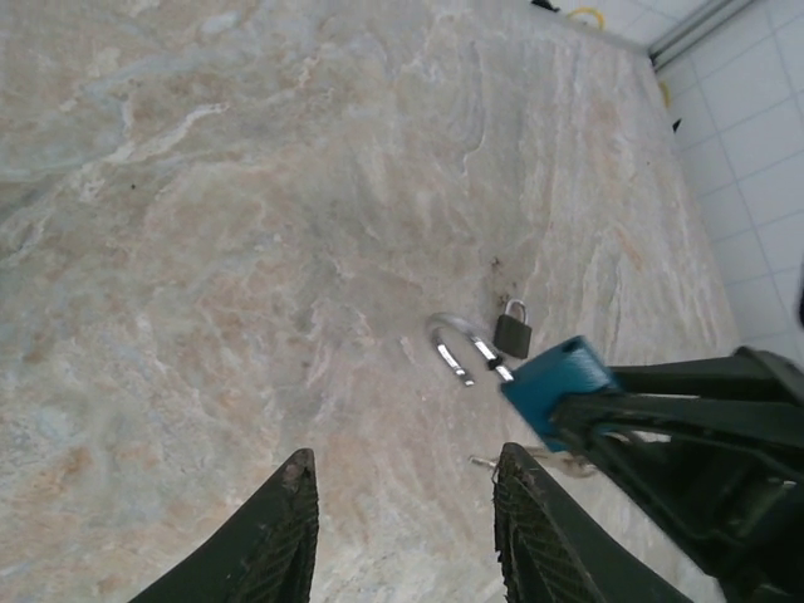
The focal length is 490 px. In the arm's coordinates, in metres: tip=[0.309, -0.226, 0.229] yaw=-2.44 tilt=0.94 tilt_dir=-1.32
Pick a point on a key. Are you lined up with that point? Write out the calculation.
Key: at (511, 334)
Going straight down, the gripper lands at: (202, 473)
Error right in the image ≈ 0.228 m
Error up in the image ≈ 0.109 m
Image right, in the arm's axes = (cos(yaw), sin(yaw)) = (cos(-2.44), sin(-2.44)) = (-0.764, -0.645)
Image up, in the arm's axes = (-sin(yaw), cos(yaw)) = (0.645, -0.764)
Move = error right × image right + error up × image up = 0.228 × (-0.764, -0.645) + 0.109 × (0.645, -0.764) = (-0.104, -0.230) m
New position = tip + move = (0.309, -0.226) + (-0.104, -0.230) = (0.205, -0.456) m
Distance to move = √((-0.104)² + (-0.230)²) = 0.252 m
Lined up (within 0.02 m)? 0.252 ≥ 0.02, so no
